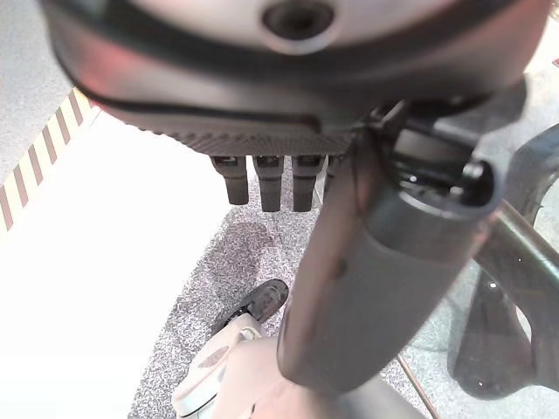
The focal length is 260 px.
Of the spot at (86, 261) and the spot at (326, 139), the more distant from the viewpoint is the spot at (86, 261).
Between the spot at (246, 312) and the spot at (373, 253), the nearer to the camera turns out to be the spot at (373, 253).
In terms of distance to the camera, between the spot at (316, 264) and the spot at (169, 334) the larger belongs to the spot at (169, 334).
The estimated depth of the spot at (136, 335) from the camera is 529 millimeters.
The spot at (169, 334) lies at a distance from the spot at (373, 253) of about 597 millimeters.
